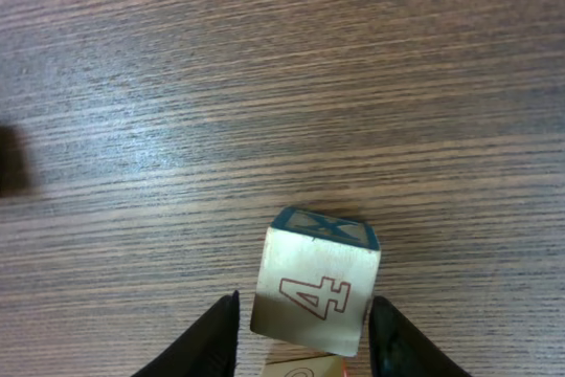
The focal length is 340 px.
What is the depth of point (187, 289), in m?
0.126
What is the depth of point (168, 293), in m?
0.127
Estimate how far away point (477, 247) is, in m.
0.112
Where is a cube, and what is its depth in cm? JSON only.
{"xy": [320, 260], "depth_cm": 8.6}
